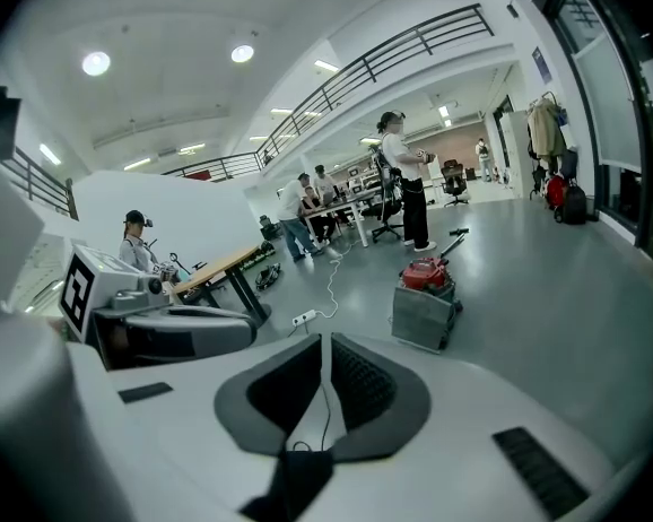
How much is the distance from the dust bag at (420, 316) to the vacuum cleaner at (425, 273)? Roughly 221mm.
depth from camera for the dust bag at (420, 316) Roughly 772mm.
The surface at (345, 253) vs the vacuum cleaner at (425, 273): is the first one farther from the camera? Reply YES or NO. YES.
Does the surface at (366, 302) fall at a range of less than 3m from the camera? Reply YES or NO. YES.
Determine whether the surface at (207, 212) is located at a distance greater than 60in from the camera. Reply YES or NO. YES.
